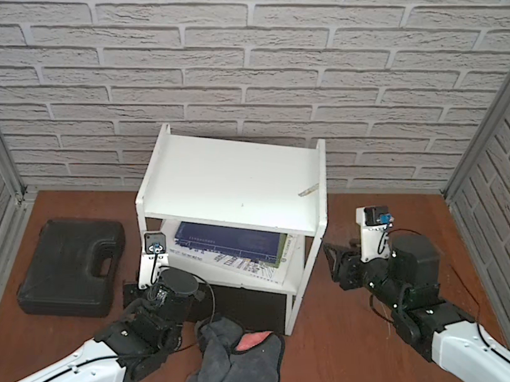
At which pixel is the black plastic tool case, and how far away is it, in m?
(50, 269), 1.002 m
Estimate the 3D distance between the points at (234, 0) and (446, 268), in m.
0.770
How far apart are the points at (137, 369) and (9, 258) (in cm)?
66.0
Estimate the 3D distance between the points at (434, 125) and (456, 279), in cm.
37.4
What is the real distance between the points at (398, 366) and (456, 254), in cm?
35.5
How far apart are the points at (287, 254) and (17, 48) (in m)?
0.708
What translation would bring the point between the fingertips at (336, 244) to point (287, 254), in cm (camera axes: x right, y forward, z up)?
-9.1, 1.0, -1.9
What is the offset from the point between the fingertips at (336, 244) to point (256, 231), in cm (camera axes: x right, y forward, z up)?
-16.5, -14.8, 2.4
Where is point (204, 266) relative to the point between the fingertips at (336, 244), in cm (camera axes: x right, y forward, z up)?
-24.9, 0.0, -4.2
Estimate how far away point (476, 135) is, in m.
1.106
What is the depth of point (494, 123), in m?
1.056
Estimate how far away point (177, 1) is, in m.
0.881
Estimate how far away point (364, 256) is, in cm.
75.0
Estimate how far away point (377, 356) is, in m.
0.933
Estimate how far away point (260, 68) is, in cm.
99.4
